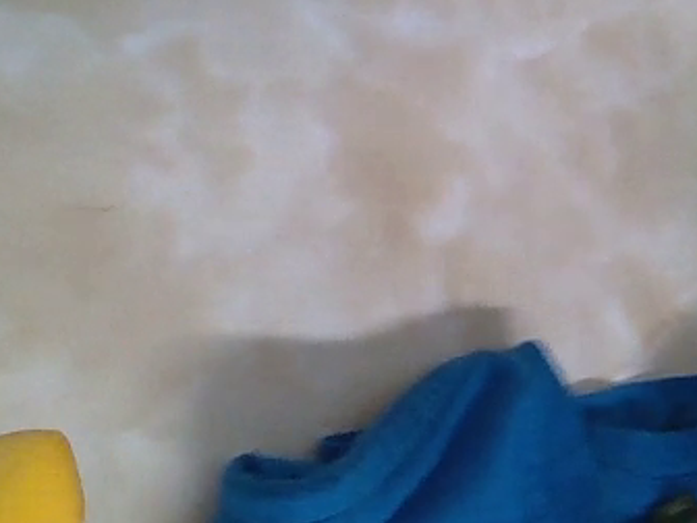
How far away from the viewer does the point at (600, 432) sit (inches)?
10.0
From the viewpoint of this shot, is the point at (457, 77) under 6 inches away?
nope
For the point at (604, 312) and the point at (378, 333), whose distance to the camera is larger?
point at (604, 312)
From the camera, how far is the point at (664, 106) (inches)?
12.1
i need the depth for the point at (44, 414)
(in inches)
6.9
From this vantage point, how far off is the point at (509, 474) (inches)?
8.4
